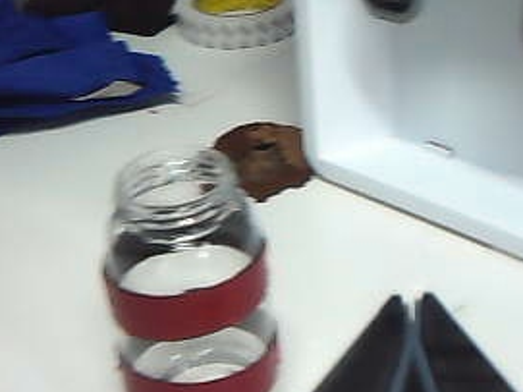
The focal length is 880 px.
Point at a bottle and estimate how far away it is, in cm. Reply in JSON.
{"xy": [184, 261], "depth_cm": 31.8}
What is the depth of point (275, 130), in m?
0.606
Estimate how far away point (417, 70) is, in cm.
52.1
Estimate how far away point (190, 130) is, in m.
0.611
